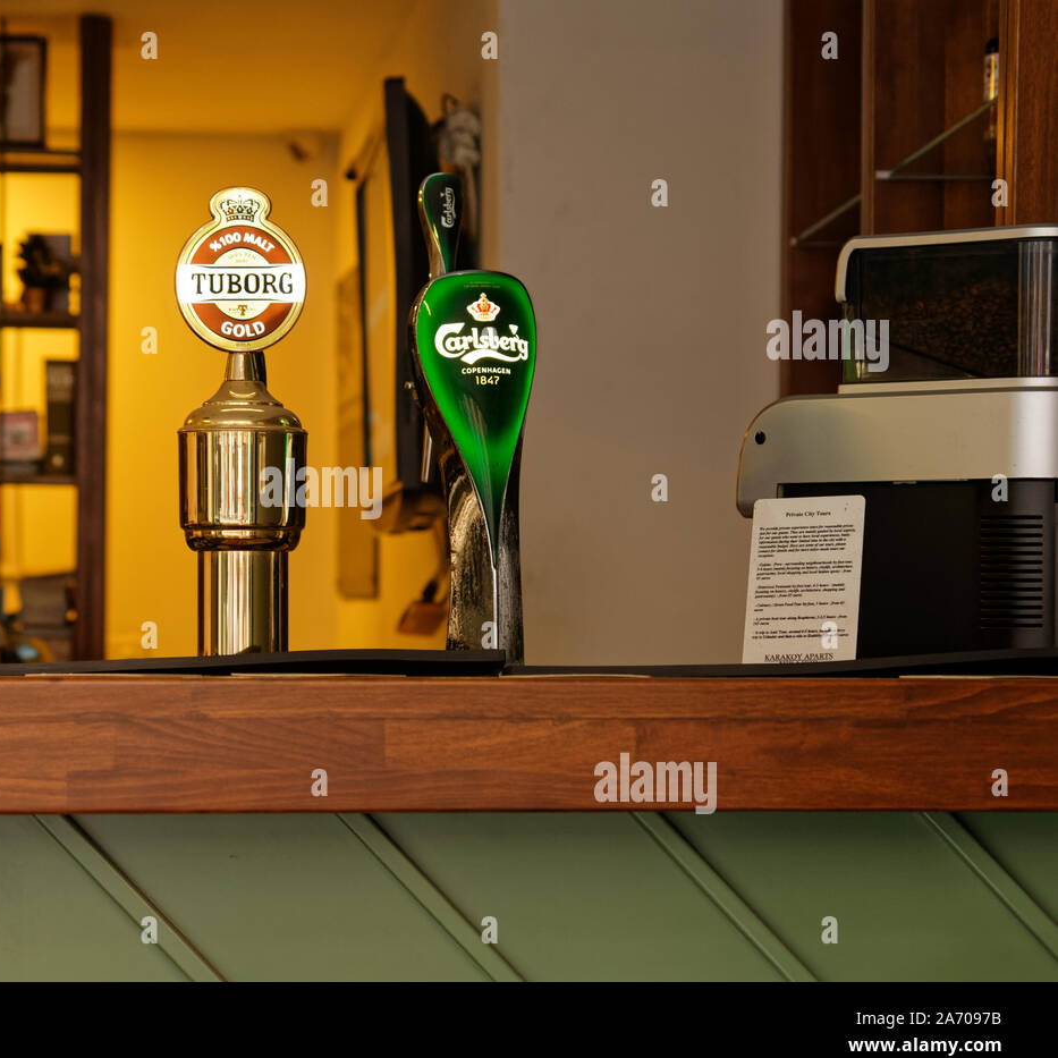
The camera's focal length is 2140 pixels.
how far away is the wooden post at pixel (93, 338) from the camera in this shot Around 4.2 m
